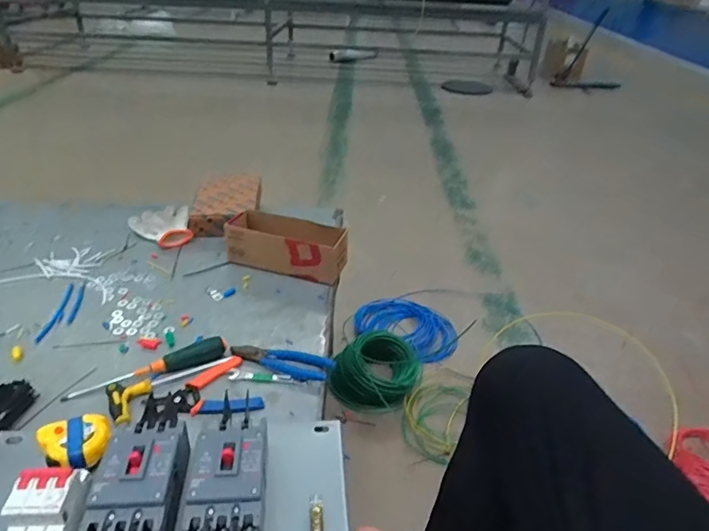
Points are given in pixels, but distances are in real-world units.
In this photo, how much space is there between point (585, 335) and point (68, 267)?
1267mm

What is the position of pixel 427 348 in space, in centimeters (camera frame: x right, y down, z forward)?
(21.1, 24.0, 145.2)

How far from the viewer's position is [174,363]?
746 mm

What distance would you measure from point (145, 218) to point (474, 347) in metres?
0.942

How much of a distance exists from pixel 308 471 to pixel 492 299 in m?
1.155

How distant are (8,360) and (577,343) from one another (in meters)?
1.312

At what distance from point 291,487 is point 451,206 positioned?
2041 millimetres

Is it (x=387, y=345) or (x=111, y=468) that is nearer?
(x=111, y=468)

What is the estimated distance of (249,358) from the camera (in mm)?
771

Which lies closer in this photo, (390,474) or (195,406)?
(195,406)

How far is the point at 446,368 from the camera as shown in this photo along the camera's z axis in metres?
1.377

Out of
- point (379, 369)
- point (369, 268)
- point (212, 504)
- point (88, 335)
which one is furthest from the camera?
point (369, 268)

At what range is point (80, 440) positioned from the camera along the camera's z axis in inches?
22.95

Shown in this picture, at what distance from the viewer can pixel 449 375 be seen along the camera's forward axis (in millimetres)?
1345

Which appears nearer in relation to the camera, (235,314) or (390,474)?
(235,314)

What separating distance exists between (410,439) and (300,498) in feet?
2.151

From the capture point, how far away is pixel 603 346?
4.493 ft

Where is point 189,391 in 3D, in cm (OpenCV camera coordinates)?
(-23.3, 17.7, 70.4)

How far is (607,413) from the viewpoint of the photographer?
1.875 feet

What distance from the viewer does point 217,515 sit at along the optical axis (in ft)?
1.616

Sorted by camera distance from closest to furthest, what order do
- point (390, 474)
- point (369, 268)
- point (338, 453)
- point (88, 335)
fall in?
1. point (338, 453)
2. point (88, 335)
3. point (390, 474)
4. point (369, 268)

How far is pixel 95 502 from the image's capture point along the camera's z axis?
1.593ft

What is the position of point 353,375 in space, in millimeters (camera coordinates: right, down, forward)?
(-2, 279, 1270)
